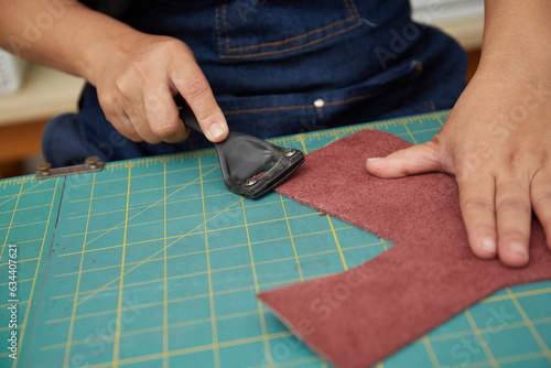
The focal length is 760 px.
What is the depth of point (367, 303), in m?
0.281
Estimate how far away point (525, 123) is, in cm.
32.8
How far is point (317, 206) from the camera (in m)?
0.331
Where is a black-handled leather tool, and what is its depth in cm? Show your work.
Location: (248, 159)
Endpoints: (174, 99), (283, 180)
Apparent size = √((283 - 174)² + (180 - 99)²) = 136 px
True size ≈ 6.2 cm
Distance from the camera = focal length × true size / apparent size = 760 × 6.2 / 136 = 34.6 cm
